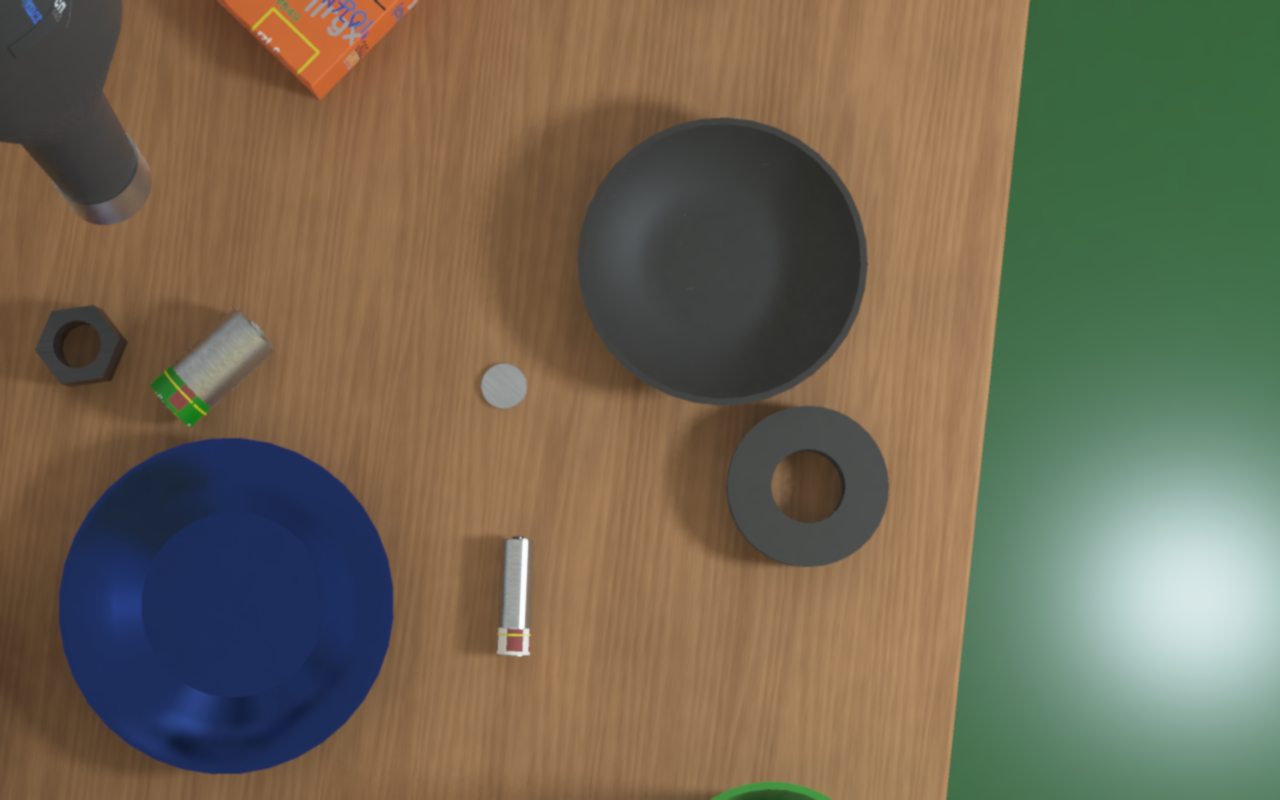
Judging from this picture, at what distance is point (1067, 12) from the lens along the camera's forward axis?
1640mm

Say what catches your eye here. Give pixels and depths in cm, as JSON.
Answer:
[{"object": "bowl", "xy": [722, 261], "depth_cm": 99.3}, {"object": "coin", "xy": [504, 386], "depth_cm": 99.0}]

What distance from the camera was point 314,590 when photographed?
0.982m

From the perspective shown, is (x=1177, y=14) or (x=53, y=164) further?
(x=1177, y=14)

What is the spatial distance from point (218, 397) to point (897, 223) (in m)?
0.308

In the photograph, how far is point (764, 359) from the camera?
0.983 meters

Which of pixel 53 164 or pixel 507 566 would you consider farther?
pixel 507 566

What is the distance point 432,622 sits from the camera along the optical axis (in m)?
0.985

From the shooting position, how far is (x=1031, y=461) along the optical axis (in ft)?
5.300

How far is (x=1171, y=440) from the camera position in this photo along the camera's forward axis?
1.617 meters

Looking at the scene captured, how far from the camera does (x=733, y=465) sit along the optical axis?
3.185ft

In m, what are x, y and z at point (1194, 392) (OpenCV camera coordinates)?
(0.399, -0.005, 1.619)

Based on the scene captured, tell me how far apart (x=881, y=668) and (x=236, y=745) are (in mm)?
281

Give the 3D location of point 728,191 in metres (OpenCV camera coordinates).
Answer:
(0.039, -0.092, 0.994)

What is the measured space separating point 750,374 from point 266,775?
0.274 meters

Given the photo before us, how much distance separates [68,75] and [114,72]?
1.229ft

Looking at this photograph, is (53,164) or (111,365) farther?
(111,365)

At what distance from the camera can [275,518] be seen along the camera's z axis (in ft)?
3.226
